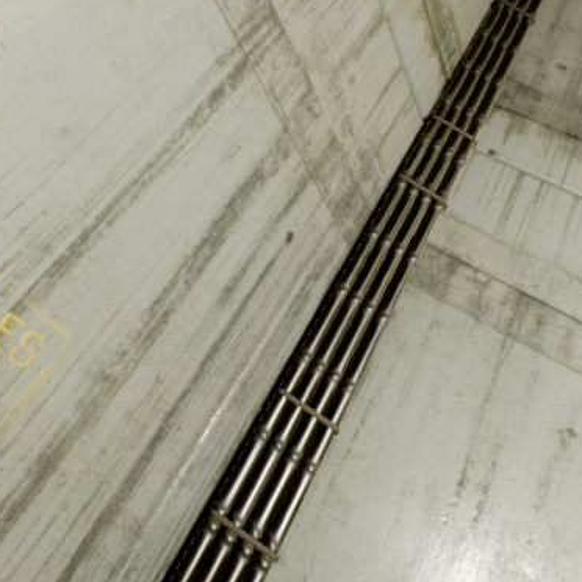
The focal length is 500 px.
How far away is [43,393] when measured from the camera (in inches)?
62.9

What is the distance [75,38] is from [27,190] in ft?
1.64

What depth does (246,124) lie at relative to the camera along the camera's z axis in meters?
2.04

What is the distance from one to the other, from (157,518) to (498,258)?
7.11 feet

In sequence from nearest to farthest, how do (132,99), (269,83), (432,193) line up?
(132,99)
(269,83)
(432,193)

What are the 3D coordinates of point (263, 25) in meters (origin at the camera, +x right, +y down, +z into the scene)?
(-0.12, -1.15, 2.00)

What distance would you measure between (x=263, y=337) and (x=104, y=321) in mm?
843

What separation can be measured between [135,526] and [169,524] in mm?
175

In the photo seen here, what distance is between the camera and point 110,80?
153 centimetres

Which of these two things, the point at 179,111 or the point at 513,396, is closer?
the point at 179,111

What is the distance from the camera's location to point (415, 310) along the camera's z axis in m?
2.76

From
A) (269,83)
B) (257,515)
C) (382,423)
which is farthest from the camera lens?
(382,423)

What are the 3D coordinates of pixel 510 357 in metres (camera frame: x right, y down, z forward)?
(1.10, 0.31, 2.71)

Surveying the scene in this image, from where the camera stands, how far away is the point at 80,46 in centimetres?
143

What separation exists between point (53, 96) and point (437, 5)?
2753 mm

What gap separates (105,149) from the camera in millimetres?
1575

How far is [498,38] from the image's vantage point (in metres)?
3.57

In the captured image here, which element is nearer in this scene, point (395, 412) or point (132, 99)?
point (132, 99)

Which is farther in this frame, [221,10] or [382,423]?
[382,423]

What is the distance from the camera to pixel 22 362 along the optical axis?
152 centimetres

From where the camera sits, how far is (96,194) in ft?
5.20

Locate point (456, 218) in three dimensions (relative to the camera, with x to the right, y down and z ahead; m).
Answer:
(0.97, -0.45, 3.01)

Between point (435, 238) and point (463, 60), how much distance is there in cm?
147
